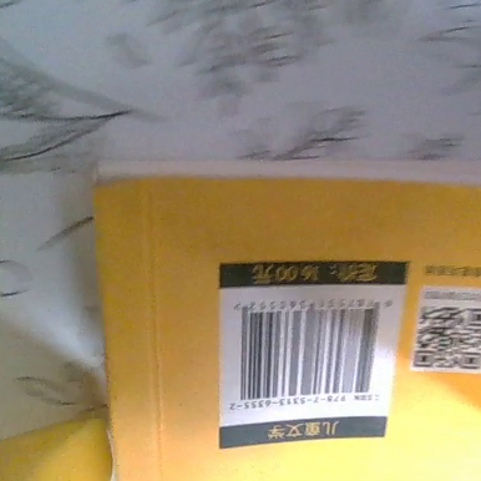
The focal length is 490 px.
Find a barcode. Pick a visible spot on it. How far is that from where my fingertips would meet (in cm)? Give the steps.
Where the fingertips would meet: pixel (318, 437), depth ≈ 9.4 cm
Barcode: pixel (303, 353), depth ≈ 9.4 cm
Forward = object depth − fingertip depth = 9.4 − 9.4 = 0.0 cm
Right of the fingertips ≈ -0.3 cm
Down from the fingertips ≈ -1.6 cm
Straight-line distance = √(forward² + right² + down²) = √(0.0² + (-0.3)² + (-1.6)²) = 1.6 cm
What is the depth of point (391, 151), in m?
0.105
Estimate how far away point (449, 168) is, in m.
0.113
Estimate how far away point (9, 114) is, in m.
0.075
